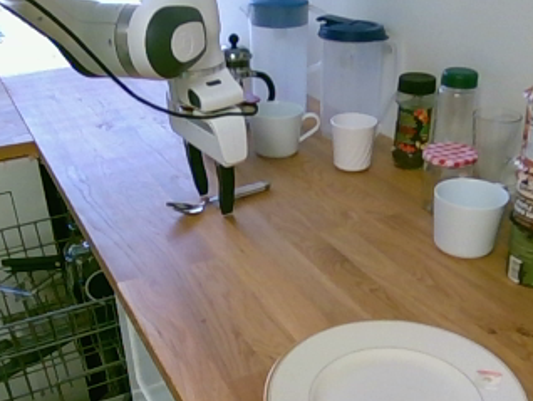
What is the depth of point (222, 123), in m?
0.875
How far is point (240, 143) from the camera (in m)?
0.897
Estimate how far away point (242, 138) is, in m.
0.895
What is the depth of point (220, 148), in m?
0.887
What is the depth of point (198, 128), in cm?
94.0
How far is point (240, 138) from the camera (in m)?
0.894
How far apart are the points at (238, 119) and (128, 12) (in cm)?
19.2
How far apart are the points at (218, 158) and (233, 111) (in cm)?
6.9
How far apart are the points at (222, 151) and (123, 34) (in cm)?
19.4
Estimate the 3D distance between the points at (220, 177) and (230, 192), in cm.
3.4
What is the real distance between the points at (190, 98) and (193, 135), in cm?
9.1
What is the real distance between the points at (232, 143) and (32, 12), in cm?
28.7
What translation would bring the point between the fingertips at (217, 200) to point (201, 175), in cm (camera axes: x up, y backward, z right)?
4.2, -1.0, -2.6
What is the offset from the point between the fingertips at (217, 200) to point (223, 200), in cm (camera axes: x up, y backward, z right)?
-0.8, 5.4, 1.7
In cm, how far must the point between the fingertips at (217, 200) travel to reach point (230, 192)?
6.3
